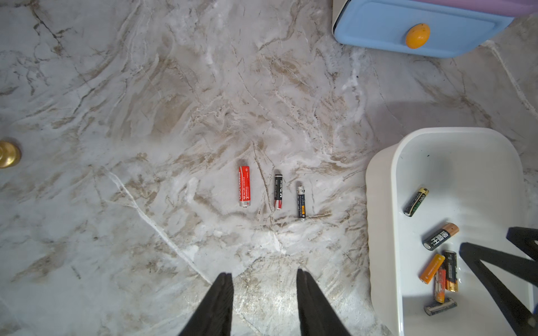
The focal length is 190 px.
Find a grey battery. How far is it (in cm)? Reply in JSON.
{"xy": [439, 306], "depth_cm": 26.0}
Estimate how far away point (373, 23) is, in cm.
22.1
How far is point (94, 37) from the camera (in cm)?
23.7
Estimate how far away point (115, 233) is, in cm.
22.9
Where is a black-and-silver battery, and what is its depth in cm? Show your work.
Location: (301, 202)
Edge pixels: (300, 186), (301, 218)
Size in pixels = √((301 − 300)² + (218 − 186)²) = 32 px
True size ≈ 4.0 cm
Distance from the camera = focal length × true size / size in pixels = 190 × 4.0 / 32 = 23.8 cm
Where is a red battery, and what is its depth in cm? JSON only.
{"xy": [244, 186], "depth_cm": 23.4}
